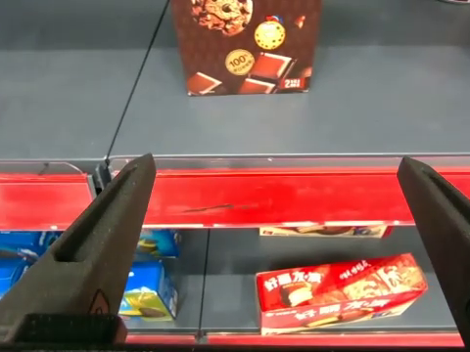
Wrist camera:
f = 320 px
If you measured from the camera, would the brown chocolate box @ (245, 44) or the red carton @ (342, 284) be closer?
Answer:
The brown chocolate box.
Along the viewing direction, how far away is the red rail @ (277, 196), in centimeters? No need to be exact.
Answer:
20 cm.
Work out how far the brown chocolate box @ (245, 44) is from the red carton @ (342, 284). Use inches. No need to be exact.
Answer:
14 in.
